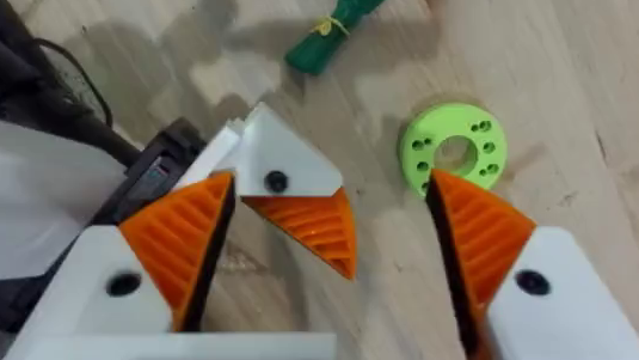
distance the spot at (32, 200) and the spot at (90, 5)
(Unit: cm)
Approximately 24.8 cm.
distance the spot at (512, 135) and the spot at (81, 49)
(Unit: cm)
Approximately 36.7 cm.
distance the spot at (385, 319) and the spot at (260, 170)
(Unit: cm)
Approximately 29.0 cm.
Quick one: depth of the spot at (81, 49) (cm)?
Somewhere near 34.4 cm.
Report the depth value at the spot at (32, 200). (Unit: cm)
Close to 14.8 cm.
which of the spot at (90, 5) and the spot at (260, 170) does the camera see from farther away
The spot at (90, 5) is further away.
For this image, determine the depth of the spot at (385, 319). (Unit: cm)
43.4 cm, roughly.
